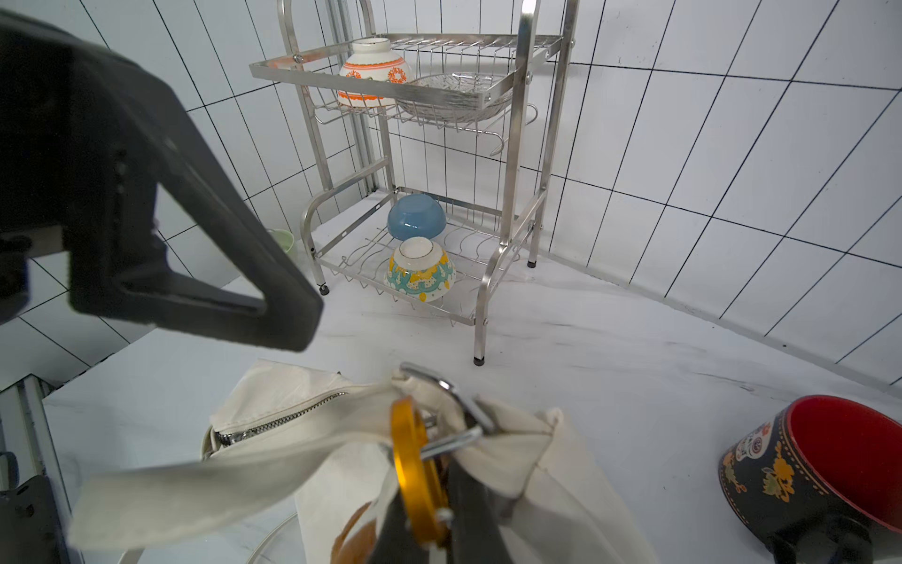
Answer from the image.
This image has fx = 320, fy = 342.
What is the distance that the fingertips are from the cream fabric bag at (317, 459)?
1: 0.03 metres 2: 0.04 metres
Answer: 2
